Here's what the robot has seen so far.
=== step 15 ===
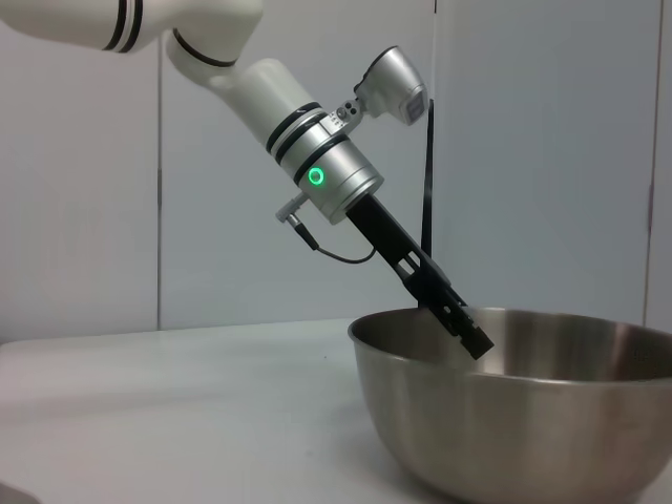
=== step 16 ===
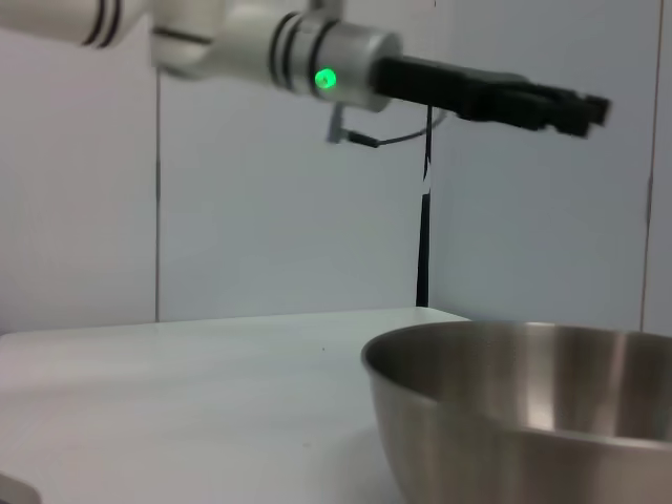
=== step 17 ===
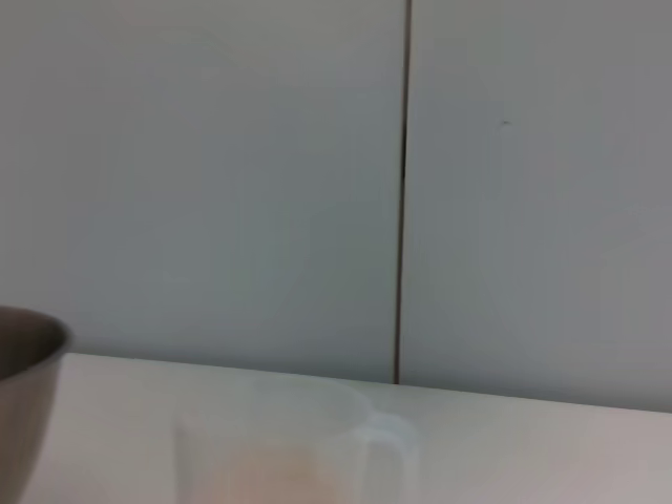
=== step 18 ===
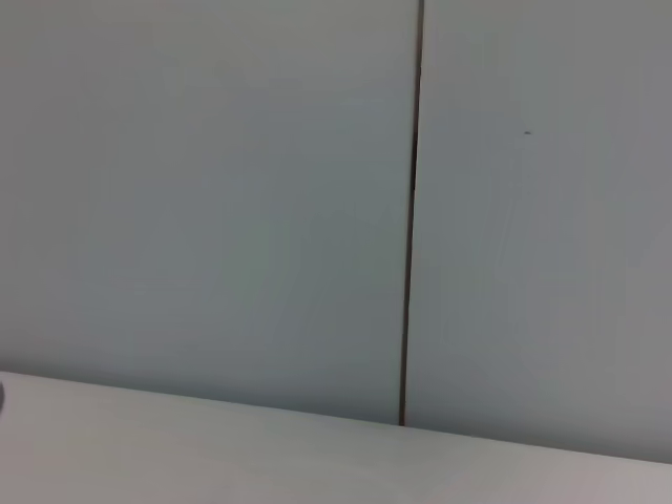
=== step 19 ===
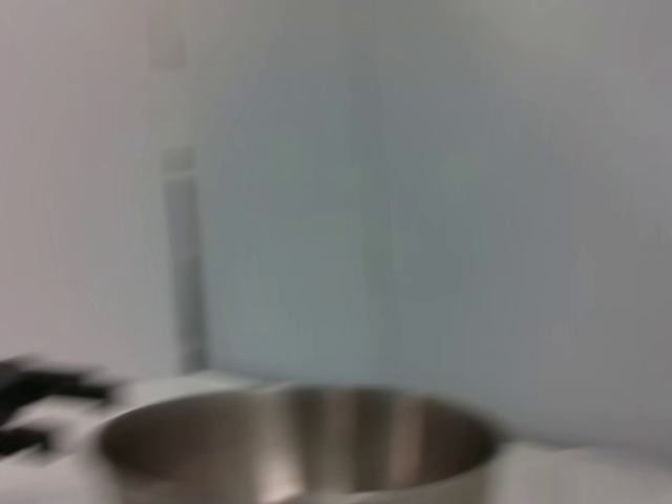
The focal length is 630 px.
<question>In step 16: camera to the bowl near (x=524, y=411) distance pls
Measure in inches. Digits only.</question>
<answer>17.5</answer>
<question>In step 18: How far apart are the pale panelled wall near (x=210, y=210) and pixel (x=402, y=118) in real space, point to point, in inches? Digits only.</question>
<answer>6.6</answer>
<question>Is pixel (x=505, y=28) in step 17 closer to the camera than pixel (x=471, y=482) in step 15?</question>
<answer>No.</answer>
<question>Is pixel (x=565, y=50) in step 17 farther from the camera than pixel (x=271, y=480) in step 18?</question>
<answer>Yes.</answer>
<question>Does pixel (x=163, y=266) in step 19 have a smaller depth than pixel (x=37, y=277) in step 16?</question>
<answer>No.</answer>
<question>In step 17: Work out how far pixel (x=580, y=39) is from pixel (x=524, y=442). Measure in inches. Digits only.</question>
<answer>11.6</answer>
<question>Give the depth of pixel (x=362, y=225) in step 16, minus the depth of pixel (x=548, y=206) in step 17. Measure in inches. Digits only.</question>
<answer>20.3</answer>
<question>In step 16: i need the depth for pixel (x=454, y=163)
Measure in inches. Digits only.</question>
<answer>39.5</answer>
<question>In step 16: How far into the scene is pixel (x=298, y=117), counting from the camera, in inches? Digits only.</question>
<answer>36.9</answer>
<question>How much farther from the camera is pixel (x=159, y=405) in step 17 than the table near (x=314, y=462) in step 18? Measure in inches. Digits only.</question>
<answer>2.8</answer>
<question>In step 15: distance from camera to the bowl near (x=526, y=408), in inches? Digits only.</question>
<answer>13.9</answer>
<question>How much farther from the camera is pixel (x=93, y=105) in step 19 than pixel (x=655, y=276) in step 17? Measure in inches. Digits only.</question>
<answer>17.2</answer>
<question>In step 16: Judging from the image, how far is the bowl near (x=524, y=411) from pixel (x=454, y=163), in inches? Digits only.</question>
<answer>24.2</answer>
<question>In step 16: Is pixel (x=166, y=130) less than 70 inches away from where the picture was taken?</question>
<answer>Yes.</answer>
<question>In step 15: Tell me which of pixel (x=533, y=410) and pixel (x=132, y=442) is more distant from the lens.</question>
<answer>pixel (x=132, y=442)</answer>
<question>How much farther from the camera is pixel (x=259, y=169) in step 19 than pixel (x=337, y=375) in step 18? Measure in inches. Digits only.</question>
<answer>16.1</answer>
